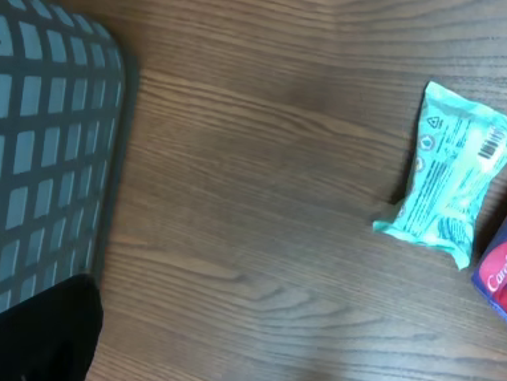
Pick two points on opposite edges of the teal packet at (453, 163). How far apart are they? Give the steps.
True span ≈ 12.0 cm
Edges: (417, 243), (481, 104)
Apparent span = √((481 - 417)² + (243 - 104)²) = 153 px
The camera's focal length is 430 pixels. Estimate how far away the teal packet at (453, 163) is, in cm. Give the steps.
Depth = focal length · true span / apparent span = 430 · 12.0 / 153 = 33.7 cm
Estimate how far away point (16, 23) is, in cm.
24.0
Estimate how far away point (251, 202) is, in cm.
39.2
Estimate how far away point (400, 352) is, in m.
0.383
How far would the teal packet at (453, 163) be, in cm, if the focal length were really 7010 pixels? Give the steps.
Depth = focal length · true span / apparent span = 7010 · 12.0 / 153 = 549.8 cm
